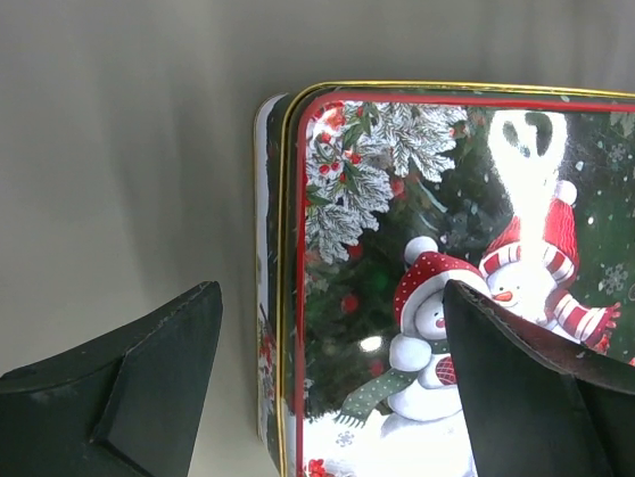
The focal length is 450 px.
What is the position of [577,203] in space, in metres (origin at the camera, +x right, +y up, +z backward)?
(0.093, 0.013, -0.156)

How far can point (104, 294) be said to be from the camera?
0.167 m

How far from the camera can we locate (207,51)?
0.163m

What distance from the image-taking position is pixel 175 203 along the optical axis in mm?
170

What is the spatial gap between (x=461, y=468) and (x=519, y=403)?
0.332ft

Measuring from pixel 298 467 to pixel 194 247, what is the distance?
8.9cm

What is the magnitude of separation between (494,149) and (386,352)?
0.074m

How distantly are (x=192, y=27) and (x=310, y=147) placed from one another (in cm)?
7.6

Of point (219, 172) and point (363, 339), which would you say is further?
point (219, 172)

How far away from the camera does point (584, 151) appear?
0.151m

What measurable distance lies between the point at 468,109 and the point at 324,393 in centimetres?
9.9

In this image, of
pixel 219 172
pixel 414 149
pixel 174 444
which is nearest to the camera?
pixel 174 444

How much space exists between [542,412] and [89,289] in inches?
5.96

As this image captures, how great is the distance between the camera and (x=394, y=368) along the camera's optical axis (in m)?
0.147

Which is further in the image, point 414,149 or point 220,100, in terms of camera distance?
point 220,100

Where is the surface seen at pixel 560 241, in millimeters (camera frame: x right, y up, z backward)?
(88, -1, -158)

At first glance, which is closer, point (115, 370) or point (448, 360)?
point (115, 370)

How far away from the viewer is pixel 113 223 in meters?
0.162

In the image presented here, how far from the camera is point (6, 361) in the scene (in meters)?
0.157

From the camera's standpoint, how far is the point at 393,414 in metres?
0.153

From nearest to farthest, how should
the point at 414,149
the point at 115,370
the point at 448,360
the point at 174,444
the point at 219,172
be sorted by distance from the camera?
1. the point at 115,370
2. the point at 174,444
3. the point at 414,149
4. the point at 448,360
5. the point at 219,172

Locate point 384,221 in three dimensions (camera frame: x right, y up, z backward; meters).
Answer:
(0.020, 0.005, -0.134)

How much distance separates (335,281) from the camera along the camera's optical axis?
0.438ft
